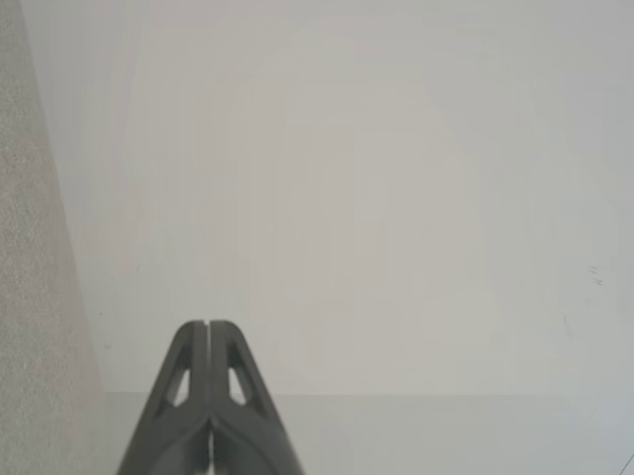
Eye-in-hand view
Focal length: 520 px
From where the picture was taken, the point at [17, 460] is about 26.3 cm away.
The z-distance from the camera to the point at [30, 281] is 29.9 cm.
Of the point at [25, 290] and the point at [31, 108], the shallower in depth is the point at [25, 290].
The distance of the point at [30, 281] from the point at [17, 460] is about 10.8 cm.
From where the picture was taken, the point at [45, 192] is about 34.7 cm away.
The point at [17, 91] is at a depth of 30.6 cm.
